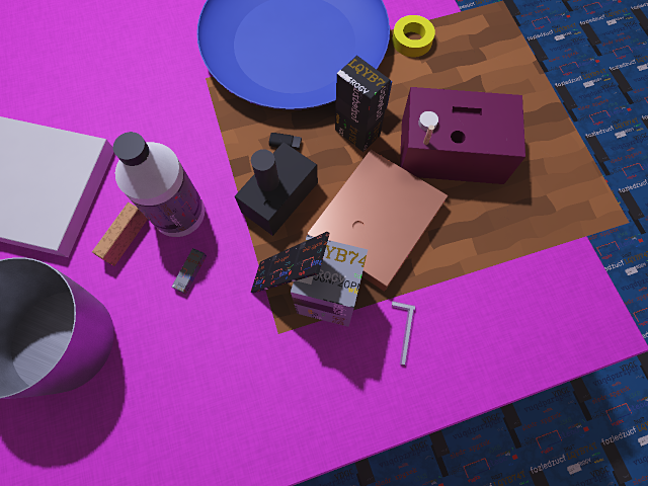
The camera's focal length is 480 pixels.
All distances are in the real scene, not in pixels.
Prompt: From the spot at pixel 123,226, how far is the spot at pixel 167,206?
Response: 0.087 metres

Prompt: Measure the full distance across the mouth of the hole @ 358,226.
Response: 0.015 metres

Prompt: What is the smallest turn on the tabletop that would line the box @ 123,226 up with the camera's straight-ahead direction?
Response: 29°

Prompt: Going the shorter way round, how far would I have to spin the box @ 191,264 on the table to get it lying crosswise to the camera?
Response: 67°

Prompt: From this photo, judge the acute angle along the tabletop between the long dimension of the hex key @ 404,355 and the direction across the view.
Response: 78°

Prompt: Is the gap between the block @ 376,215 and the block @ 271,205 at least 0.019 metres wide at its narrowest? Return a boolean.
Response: true

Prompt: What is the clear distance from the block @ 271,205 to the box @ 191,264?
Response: 0.070 metres

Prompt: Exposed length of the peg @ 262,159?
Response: 0.052 metres

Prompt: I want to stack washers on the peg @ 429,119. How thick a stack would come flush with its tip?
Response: 0.009 metres

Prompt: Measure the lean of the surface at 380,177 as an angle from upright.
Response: 90°

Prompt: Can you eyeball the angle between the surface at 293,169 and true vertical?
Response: 90°

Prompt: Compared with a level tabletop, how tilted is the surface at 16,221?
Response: 0°

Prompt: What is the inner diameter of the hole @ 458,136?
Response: 0.017 metres

